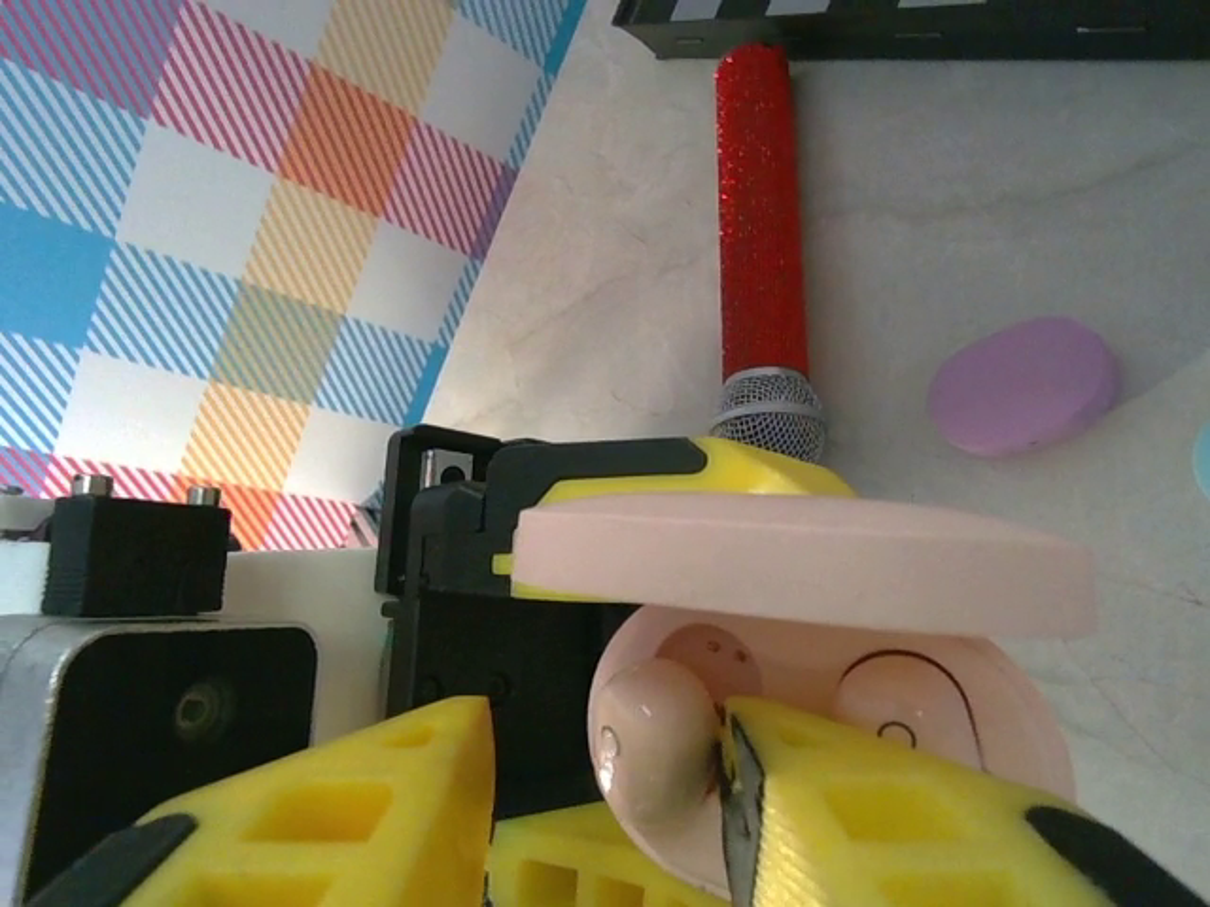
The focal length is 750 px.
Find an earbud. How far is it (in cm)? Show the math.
Position in the image: (653, 713)
Opposite edges: (656, 660), (656, 824)
Apparent size = 824 - 660 = 164 px
Physical size ≈ 2.1 cm
Distance from the camera = focal length × physical size / apparent size = 750 × 2.1 / 164 = 9.6 cm
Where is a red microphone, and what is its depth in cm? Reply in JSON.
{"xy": [770, 410], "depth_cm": 30.9}
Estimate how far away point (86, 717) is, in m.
0.08
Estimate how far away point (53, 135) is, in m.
0.49
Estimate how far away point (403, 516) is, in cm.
14.7
